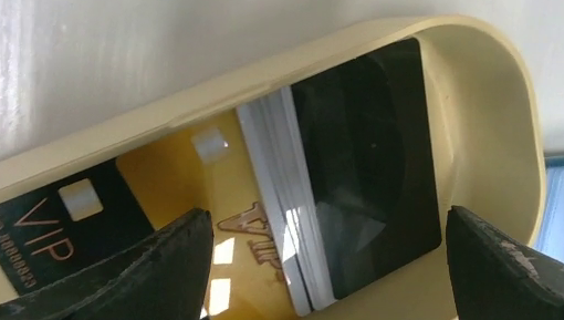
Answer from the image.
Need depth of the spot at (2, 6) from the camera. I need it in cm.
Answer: Looking through the camera, the spot at (2, 6) is about 13.4 cm away.
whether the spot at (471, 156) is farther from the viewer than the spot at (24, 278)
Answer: yes
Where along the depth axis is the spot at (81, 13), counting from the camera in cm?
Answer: Seen from the camera, the spot at (81, 13) lies at a depth of 14.0 cm.
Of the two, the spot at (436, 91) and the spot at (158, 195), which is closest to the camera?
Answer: Measured from the camera, the closer of the spot at (436, 91) and the spot at (158, 195) is the spot at (158, 195).
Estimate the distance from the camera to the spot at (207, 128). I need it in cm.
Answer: The estimated depth of the spot at (207, 128) from the camera is 15.0 cm.
